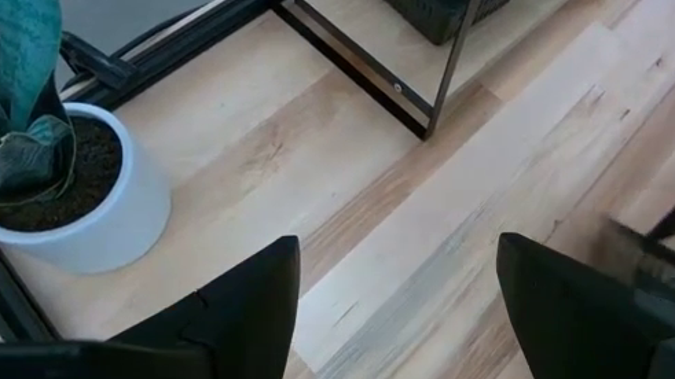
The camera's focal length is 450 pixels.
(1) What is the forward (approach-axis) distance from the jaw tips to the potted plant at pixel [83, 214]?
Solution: ~14.4 centimeters.
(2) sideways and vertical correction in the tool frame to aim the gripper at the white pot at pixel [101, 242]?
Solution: 17.2 centimeters left; 7.8 centimeters down.
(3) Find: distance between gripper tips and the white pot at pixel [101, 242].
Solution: ~24.1 centimeters.
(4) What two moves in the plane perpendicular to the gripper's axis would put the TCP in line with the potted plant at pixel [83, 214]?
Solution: 17.5 centimeters left; 5.6 centimeters down.
